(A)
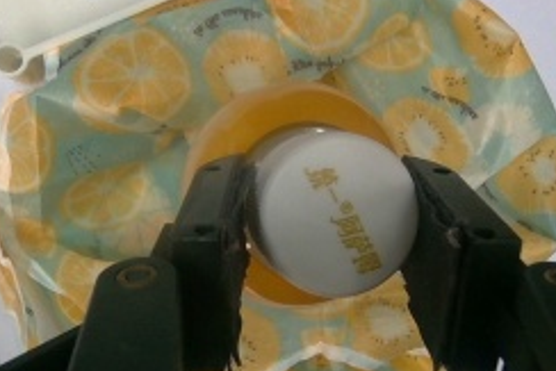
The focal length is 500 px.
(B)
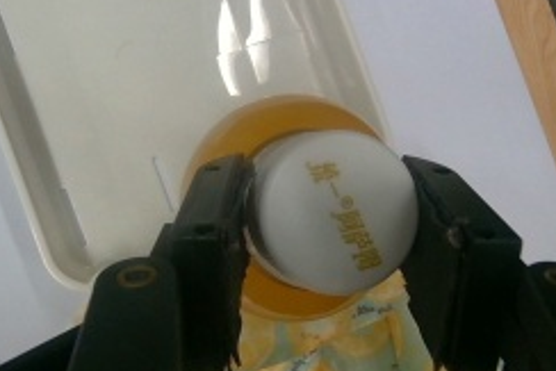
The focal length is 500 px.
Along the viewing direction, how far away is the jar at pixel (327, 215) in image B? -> Approx. 88 mm.
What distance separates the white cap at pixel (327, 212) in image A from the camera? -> Approx. 89 mm.
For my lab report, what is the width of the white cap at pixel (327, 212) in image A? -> Approx. 29 mm.
